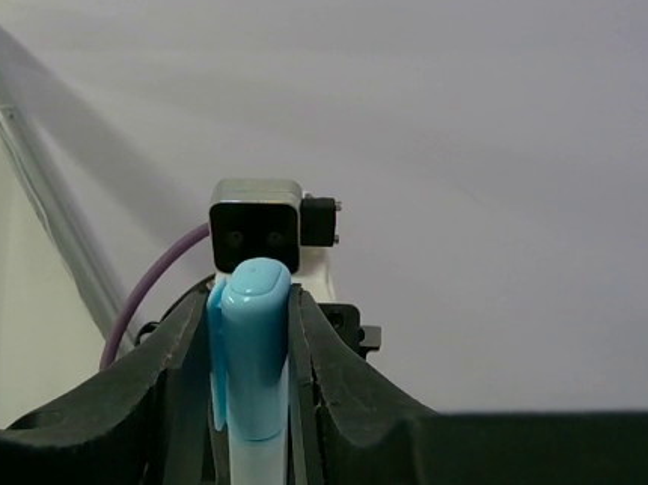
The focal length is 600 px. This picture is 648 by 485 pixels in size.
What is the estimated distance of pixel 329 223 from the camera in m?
0.284

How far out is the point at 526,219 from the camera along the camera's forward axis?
24.42 inches

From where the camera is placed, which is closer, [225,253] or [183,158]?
[225,253]

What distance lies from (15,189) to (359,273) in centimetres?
50.2

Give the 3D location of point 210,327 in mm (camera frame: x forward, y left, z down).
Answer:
(136, 26, 20)

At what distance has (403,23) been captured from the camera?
0.606 meters

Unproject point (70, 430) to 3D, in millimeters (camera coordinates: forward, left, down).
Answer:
(66, 29, 21)

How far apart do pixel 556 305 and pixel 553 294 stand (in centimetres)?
1.2

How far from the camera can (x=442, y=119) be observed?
0.618 meters

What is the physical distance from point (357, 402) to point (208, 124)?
0.643m

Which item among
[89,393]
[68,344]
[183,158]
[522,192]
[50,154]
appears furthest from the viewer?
[68,344]

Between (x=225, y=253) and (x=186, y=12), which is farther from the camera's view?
(x=186, y=12)

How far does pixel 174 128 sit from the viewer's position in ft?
2.300

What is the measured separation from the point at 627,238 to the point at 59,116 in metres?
0.673

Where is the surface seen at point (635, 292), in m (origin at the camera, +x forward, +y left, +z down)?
(0.609, -0.303, 0.049)

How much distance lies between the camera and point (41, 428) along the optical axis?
0.067m

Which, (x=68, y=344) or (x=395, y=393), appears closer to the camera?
(x=395, y=393)

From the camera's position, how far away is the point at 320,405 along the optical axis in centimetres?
8.0

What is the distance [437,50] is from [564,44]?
0.380 feet

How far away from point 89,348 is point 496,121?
1.956 feet

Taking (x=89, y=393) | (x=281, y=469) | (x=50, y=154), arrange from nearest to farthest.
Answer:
(x=89, y=393) < (x=281, y=469) < (x=50, y=154)

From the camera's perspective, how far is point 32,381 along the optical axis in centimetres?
84.4

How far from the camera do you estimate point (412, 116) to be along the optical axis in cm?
62.5
